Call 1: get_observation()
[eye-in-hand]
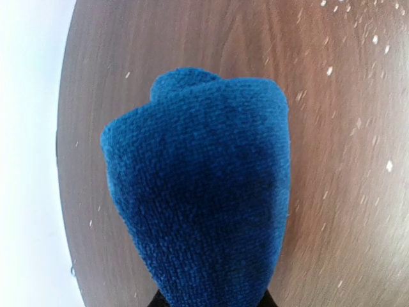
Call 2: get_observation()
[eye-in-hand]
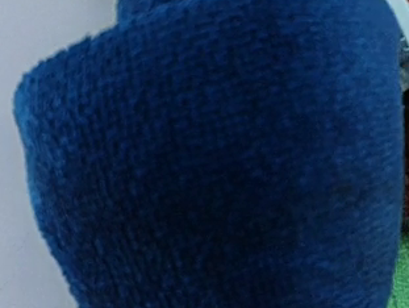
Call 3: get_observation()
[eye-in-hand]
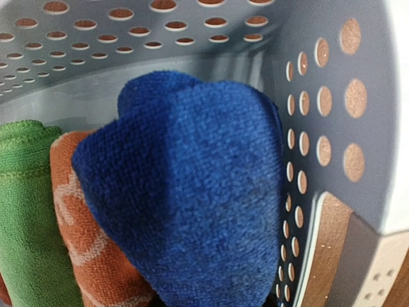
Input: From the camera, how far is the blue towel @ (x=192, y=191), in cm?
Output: 5.7
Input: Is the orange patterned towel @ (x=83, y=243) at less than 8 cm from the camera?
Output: Yes.
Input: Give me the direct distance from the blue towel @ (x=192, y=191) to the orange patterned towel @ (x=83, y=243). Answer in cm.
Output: 4.1
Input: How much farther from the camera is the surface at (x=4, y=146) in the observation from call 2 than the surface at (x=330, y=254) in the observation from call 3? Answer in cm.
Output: 20.1
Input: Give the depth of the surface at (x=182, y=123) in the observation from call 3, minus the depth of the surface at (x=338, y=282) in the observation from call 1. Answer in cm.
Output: -6.8
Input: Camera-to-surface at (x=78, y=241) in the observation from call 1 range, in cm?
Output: 37.4
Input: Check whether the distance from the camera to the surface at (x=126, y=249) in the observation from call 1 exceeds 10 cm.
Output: Yes.
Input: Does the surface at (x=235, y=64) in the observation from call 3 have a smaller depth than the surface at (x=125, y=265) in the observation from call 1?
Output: Yes.
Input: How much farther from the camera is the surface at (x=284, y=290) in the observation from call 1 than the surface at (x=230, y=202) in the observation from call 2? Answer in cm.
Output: 9.2
